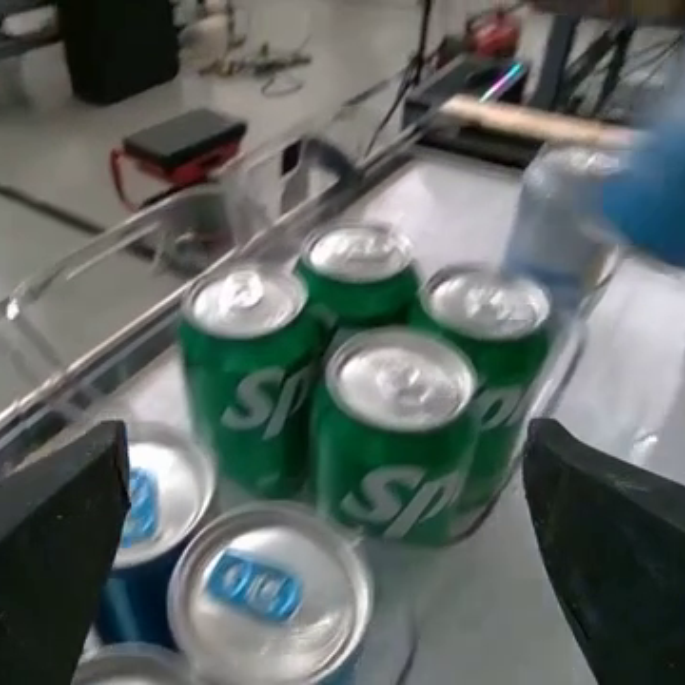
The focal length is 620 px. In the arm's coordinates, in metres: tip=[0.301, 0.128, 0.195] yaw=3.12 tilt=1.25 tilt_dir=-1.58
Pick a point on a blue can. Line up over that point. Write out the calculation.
Blue can: at (174, 476)
Spot straight below the gripper: (325, 636)
Gap right in the picture ~ -0.042 m
Gap up in the picture ~ 0.049 m
Picture right, in the arm's axes = (cos(yaw), sin(yaw)) = (cos(3.12), sin(3.12)) = (-1.000, 0.022)
Picture up, in the arm's axes = (-sin(yaw), cos(yaw)) = (-0.022, -1.000)
Move = gap right * picture right + gap up * picture up = -0.042 * (-1.000, 0.022) + 0.049 * (-0.022, -1.000) = (0.041, -0.050) m
Target = tip + move = (0.301, 0.128) + (0.041, -0.050) = (0.342, 0.078) m
Length of the move = sqrt(0.041**2 + (-0.050)**2) = 0.065 m
Lined up already (within 0.02 m)? 0.065 >= 0.02, so no
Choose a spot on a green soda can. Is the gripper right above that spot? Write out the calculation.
Green soda can: at (354, 265)
Spot straight below the gripper: (325, 636)
Gap right in the picture ~ 0.027 m
Gap up in the picture ~ 0.180 m
Picture right, in the arm's axes = (cos(yaw), sin(yaw)) = (cos(3.12), sin(3.12)) = (-1.000, 0.022)
Picture up, in the arm's axes = (-sin(yaw), cos(yaw)) = (-0.022, -1.000)
Move = gap right * picture right + gap up * picture up = 0.027 * (-1.000, 0.022) + 0.180 * (-0.022, -1.000) = (-0.031, -0.179) m
Target = tip + move = (0.301, 0.128) + (-0.031, -0.179) = (0.270, -0.051) m
Length of the move = sqrt((-0.031)**2 + (-0.179)**2) = 0.182 m
Lined up (within 0.02 m)? 0.182 >= 0.02, so no
